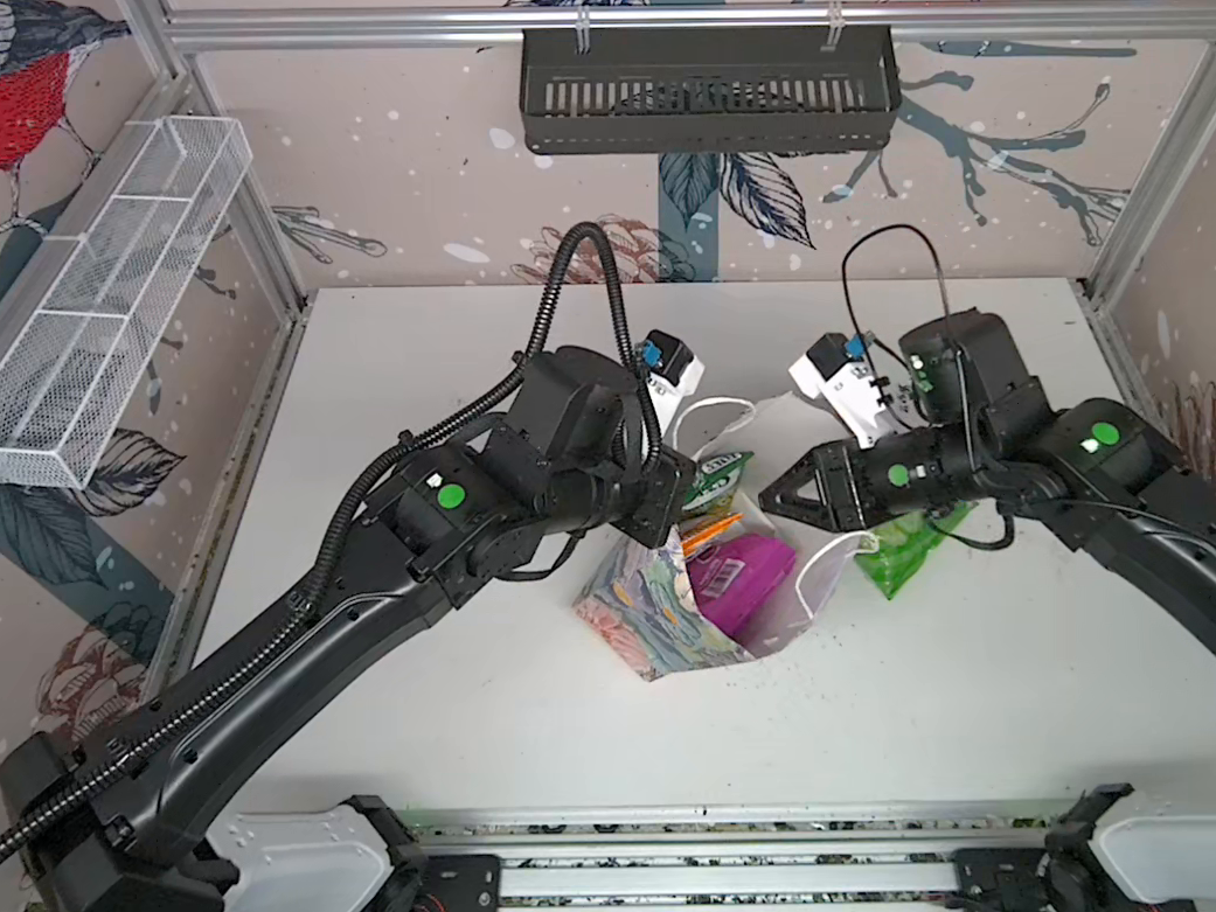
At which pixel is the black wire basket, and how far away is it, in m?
(633, 97), 1.067 m
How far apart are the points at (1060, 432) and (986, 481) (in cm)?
5.3
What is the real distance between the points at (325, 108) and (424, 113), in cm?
12.0
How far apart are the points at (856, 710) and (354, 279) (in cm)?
90.1
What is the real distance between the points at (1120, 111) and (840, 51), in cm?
38.9
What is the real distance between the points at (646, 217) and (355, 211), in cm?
40.2
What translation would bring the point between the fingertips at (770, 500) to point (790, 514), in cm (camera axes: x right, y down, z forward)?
1.0, 0.5, -3.7
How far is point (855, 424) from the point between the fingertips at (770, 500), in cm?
10.9
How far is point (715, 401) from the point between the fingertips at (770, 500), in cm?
11.3
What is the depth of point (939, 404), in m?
0.568
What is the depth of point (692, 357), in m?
0.626
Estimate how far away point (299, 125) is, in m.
1.072
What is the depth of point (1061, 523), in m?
0.504
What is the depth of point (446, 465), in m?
0.497
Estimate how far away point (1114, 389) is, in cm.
112.2
